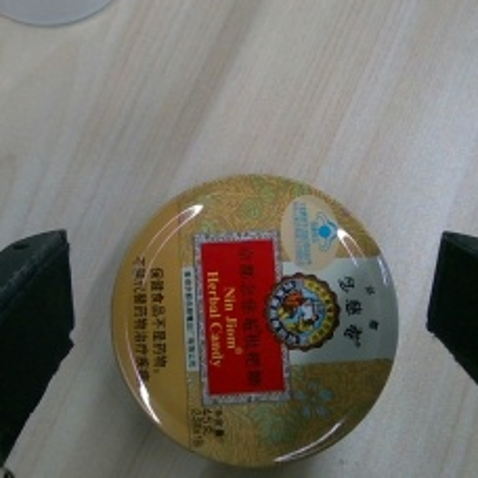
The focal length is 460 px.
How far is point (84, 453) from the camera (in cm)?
12.7
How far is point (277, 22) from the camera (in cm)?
15.0
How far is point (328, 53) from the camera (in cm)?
14.8
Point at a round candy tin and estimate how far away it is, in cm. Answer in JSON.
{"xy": [256, 300], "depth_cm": 11.1}
